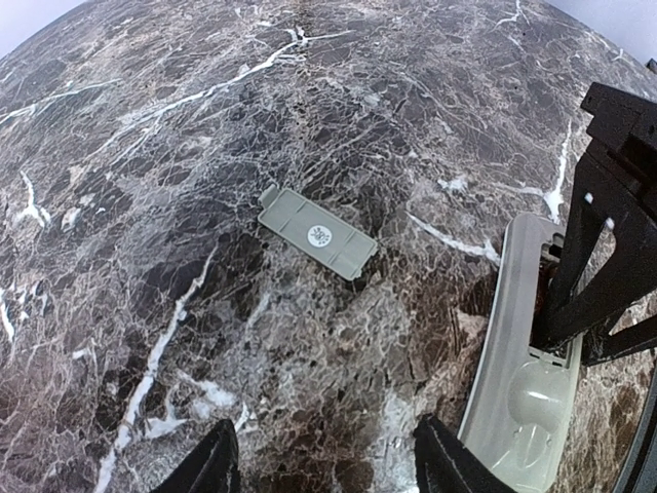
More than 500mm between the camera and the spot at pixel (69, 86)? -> no
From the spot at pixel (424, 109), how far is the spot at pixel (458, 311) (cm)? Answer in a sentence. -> distance from the spot at pixel (424, 109) to the spot at pixel (458, 311) is roughly 13.5cm
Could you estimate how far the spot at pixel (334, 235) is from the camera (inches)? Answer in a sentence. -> The camera sees the spot at pixel (334, 235) at a depth of 6.5in.
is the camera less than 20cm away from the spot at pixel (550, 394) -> yes
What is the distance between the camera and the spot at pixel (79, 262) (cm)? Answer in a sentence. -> In camera coordinates, the spot at pixel (79, 262) has a depth of 15.9cm.
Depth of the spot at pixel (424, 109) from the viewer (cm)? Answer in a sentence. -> The camera is separated from the spot at pixel (424, 109) by 21.3cm.
